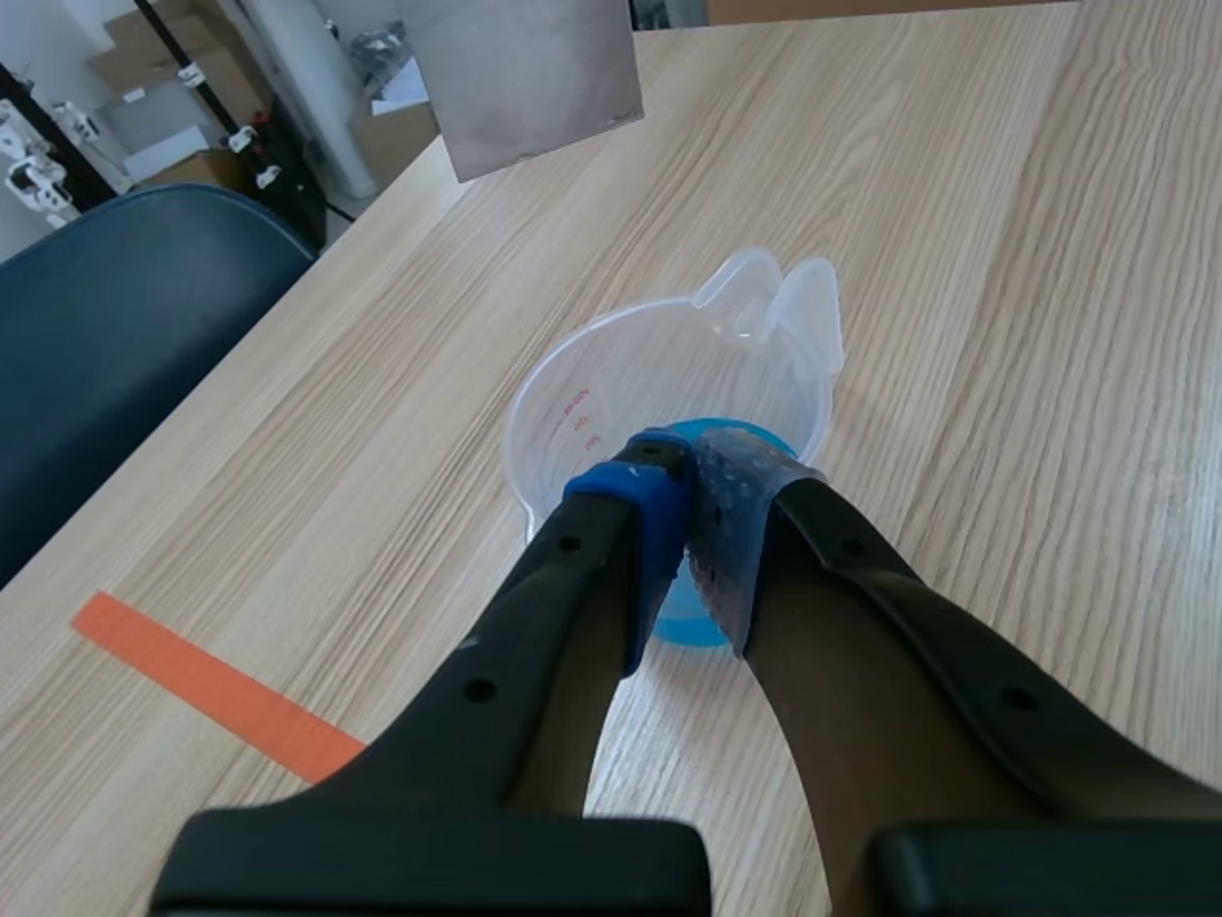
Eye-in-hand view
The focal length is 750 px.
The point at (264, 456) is 0 in above the table.
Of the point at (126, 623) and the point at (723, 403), the point at (723, 403) is higher.
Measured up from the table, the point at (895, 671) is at 7 in.
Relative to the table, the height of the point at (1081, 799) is 7 in.
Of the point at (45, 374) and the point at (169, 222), the point at (169, 222) is higher.
